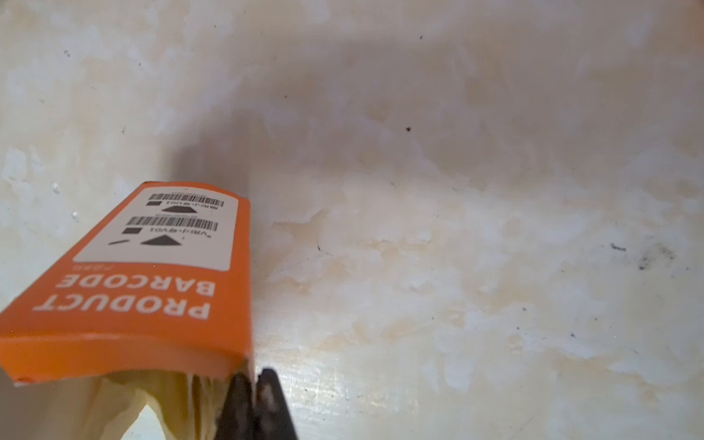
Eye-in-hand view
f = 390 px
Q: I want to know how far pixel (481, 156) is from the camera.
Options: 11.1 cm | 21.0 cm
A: 21.0 cm
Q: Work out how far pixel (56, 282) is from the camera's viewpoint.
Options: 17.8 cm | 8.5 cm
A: 8.5 cm
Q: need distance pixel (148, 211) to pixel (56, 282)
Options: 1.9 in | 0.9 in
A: 1.9 in
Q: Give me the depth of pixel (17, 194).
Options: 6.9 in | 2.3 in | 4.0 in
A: 6.9 in
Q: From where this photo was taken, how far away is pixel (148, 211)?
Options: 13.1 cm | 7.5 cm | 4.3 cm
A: 13.1 cm
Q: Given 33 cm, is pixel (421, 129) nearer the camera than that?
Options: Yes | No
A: Yes
